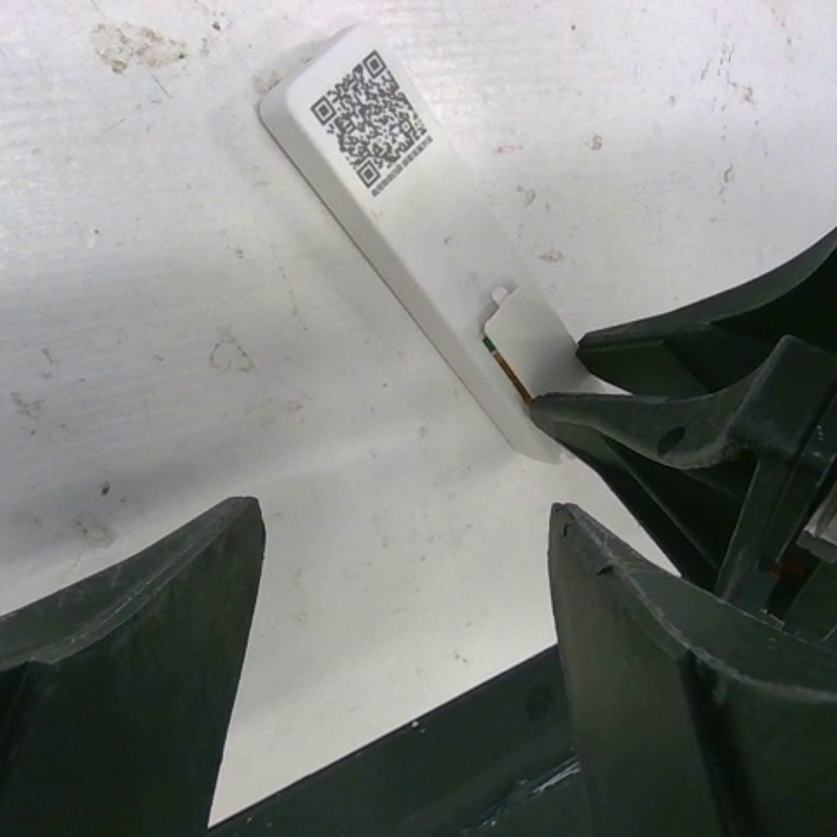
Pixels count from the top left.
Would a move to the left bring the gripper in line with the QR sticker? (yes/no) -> yes
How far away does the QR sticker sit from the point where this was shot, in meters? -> 0.198
